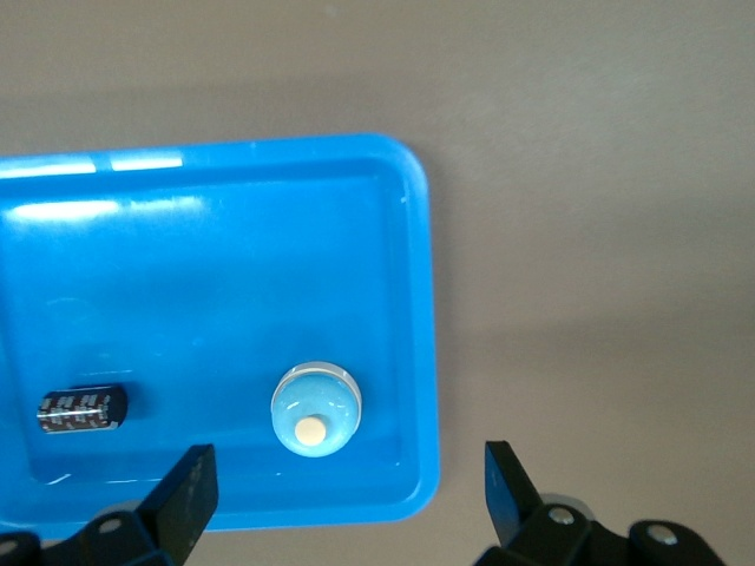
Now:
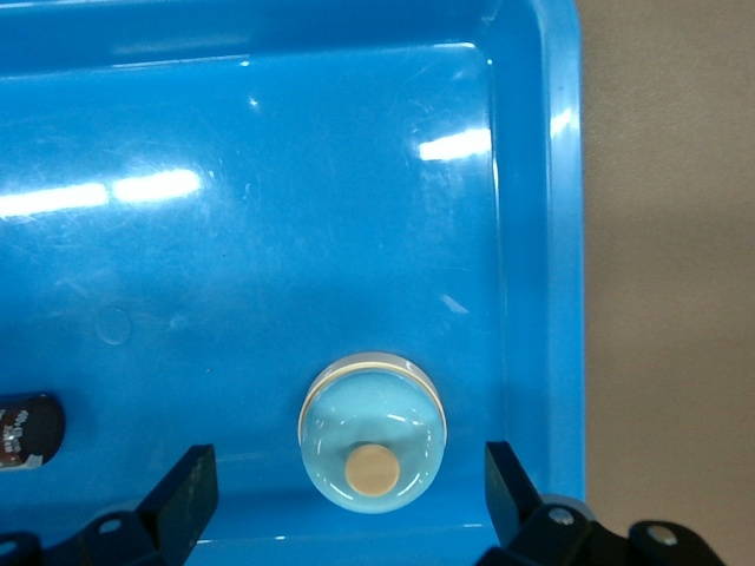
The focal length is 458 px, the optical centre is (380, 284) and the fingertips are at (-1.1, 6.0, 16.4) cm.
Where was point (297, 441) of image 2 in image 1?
[271, 414]
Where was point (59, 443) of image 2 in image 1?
[125, 414]
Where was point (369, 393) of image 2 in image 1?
[311, 387]
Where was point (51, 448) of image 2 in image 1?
[121, 417]
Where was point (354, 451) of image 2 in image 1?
[301, 420]
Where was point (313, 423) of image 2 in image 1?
[279, 405]
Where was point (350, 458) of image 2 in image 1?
[298, 424]
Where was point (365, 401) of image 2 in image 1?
[308, 391]
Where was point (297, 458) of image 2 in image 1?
[271, 425]
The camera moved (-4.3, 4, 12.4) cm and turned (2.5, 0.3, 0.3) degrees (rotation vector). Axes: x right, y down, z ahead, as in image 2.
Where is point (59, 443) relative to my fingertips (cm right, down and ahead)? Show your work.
Match in image 1: (125, 414)
Lens distortion: small
Without the rotation = (125, 414) rotated by (-2.5, -0.3, -0.3) degrees = (119, 438)
Shift in x = 119 − 59 = 60 px
Pixels from centre = 119 − 380 = -261 px
Depth = (focal length × move right − pixels from centre × move ahead) / shift = (458 × (-4.3) − (-261) × 12.4) / 60 = (-1969.4 − (-3236.4)) / 60 = 1267 / 60 = 21.1 cm
Right of the camera ≈ -14.9 cm
Down from the camera ≈ 7.5 cm
From the fingertips = (right, down, depth) − fingertips = (-14.9, 7.5, 21.1) − (-1.1, 6.0, 16.4) = (-13.8, 1.5, 4.7) cm
If I closed now, would that point be between the fingertips? no
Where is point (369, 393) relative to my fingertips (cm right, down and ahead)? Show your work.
Match in image 1: (311, 387)
Lens distortion: small
Without the rotation = (311, 387) rotated by (-2.5, -0.3, -0.3) degrees = (308, 409)
Shift in x = 308 − 369 = -61 px
Pixels from centre = 308 − 380 = -72 px
Depth = (focal length × move right − pixels from centre × move ahead) / shift = (458 × (-4.3) − (-72) × 12.4) / (-61) = (-1969.4 − (-892.8)) / (-61) = -1076.6 / (-61) = 17.6 cm
Right of the camera = (x − centre x) × depth / focal length = (369 − 380) × 17.6 / 458 = -0.4 cm
Down from the camera = (y − centre y) × depth / focal length = (393 − 284) × 17.6 / 458 = 4.2 cm
From the fingertips = (right, down, depth) − fingertips = (-0.4, 4.2, 17.6) − (-1.1, 6.0, 16.4) = (0.7, -1.8, 1.2) cm
If I closed now, would that point be between the fingertips? no
